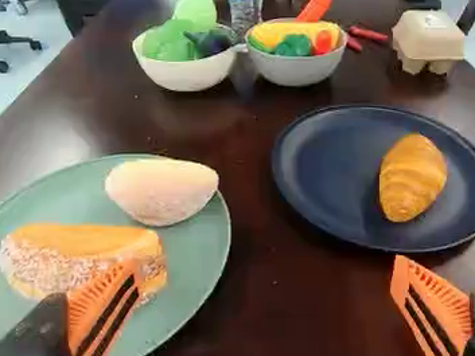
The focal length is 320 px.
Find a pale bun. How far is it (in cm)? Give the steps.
Location: (162, 192)
Edges: (105, 192), (217, 192)
Span in pixels = 217 - 105 = 112 px
Physical span: about 10.9 cm
Depth = focal length * physical span / span in pixels = 320 * 10.9 / 112 = 31.1 cm
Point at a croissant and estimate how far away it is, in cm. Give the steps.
Location: (413, 178)
Edges: (378, 178), (446, 178)
Span in pixels = 446 - 378 = 68 px
Physical span: about 6.8 cm
Depth = focal length * physical span / span in pixels = 320 * 6.8 / 68 = 32.0 cm
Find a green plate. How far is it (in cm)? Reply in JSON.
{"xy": [58, 195], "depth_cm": 35.8}
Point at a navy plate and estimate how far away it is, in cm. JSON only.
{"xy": [323, 175], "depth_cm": 38.2}
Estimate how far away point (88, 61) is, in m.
0.616
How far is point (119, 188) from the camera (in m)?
0.311
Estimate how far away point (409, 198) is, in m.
0.320
